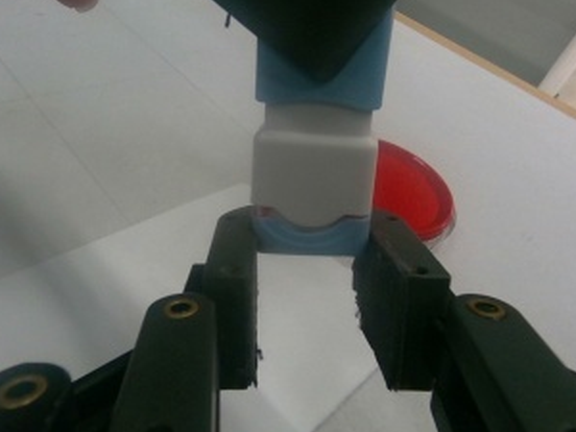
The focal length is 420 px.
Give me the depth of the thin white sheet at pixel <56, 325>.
roughly 136 millimetres
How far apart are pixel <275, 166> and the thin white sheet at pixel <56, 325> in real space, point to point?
roughly 107 millimetres
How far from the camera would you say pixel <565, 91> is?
roughly 2198 millimetres
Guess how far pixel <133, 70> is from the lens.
roughly 259 millimetres
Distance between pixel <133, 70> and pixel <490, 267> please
roughly 236 millimetres
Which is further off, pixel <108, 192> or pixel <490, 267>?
pixel <490, 267>
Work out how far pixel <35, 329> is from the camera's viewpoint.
roughly 133 millimetres
